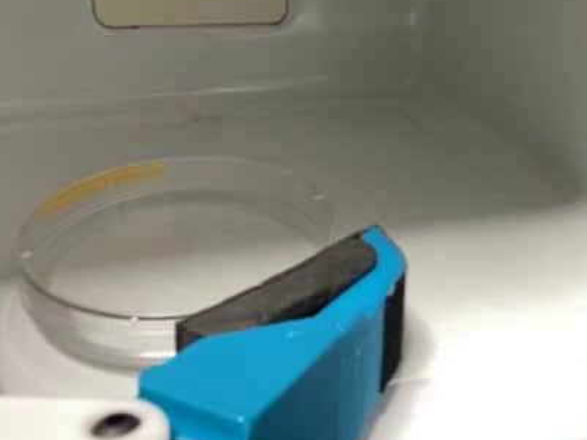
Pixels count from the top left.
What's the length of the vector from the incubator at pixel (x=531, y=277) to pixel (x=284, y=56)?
The actual distance between the incubator at pixel (x=531, y=277) and pixel (x=284, y=56) is close to 21.4 cm.
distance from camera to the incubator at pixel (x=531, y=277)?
The incubator at pixel (x=531, y=277) lies at roughly 22.8 cm from the camera.
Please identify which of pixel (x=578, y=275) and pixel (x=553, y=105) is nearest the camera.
Of pixel (x=578, y=275) and pixel (x=553, y=105), the camera is closer to pixel (x=578, y=275).
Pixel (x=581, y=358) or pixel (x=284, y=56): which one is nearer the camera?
Checking pixel (x=581, y=358) against pixel (x=284, y=56), the one with less depth is pixel (x=581, y=358).
